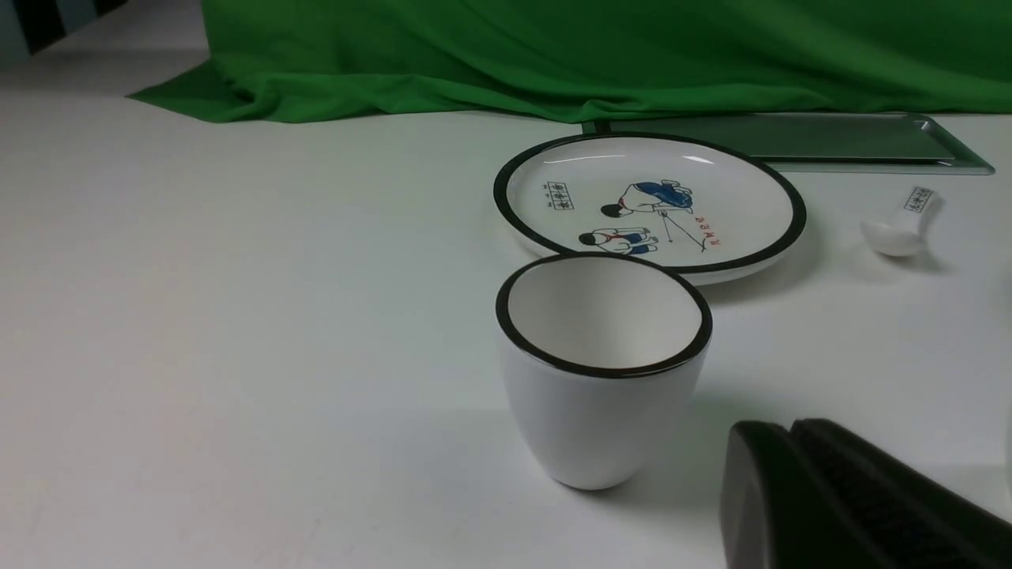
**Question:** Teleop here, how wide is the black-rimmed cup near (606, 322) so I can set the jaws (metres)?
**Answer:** 0.069 meters

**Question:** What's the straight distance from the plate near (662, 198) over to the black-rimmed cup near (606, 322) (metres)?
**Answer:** 0.212 meters

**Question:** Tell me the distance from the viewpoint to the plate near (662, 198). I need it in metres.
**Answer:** 0.482 meters

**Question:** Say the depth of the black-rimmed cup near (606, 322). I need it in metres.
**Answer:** 0.295 meters

